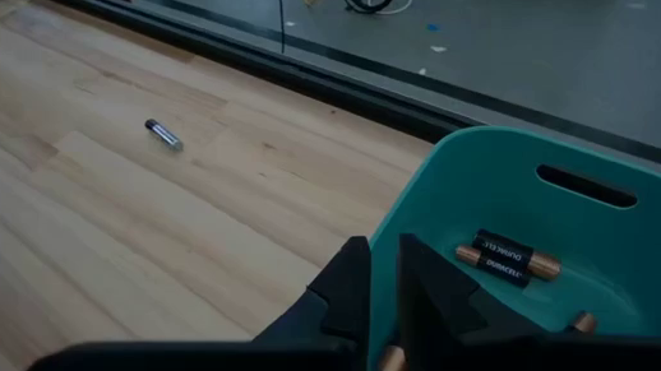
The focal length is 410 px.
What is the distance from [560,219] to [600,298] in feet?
0.163

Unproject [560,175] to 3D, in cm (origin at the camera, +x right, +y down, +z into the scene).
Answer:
(12.2, -0.5, 21.8)

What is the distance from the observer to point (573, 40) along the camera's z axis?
1.720m

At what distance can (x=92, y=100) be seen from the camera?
15.28 inches

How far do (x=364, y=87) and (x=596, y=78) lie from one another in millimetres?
1606

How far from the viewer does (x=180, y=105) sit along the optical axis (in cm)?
37.2

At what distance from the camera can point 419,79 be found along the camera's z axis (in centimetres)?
165.1

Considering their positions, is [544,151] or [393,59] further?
[393,59]

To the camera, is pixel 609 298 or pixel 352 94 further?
pixel 352 94

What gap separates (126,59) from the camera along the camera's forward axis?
42.6 cm

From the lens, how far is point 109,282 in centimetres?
26.9

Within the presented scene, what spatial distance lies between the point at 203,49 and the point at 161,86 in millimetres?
58

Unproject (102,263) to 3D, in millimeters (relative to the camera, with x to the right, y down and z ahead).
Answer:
(-153, 52, 278)

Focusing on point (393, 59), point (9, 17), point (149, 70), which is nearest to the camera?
point (149, 70)

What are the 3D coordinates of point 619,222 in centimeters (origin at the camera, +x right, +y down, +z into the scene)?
(14.9, 1.9, 21.3)

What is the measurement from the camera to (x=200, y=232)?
0.287 meters

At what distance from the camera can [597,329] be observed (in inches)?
8.78

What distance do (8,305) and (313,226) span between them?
7.92 inches

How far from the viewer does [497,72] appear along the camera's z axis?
163.7 cm

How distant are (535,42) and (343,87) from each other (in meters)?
1.710

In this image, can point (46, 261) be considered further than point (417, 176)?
Yes

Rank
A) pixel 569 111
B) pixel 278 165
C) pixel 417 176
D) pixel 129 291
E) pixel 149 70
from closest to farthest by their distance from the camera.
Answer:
pixel 417 176
pixel 129 291
pixel 278 165
pixel 149 70
pixel 569 111

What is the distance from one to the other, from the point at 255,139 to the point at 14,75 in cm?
29.0
